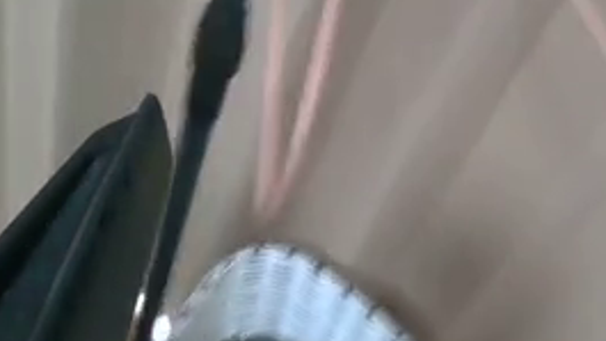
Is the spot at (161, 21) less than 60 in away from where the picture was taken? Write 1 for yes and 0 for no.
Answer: 1
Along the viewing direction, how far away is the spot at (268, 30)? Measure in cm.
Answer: 76.1 cm
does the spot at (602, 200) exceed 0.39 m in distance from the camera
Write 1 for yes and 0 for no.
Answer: 1
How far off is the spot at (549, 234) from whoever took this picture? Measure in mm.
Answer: 952 mm
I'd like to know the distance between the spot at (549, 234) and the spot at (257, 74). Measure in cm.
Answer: 44.1 cm
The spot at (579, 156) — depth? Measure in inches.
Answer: 32.9 in
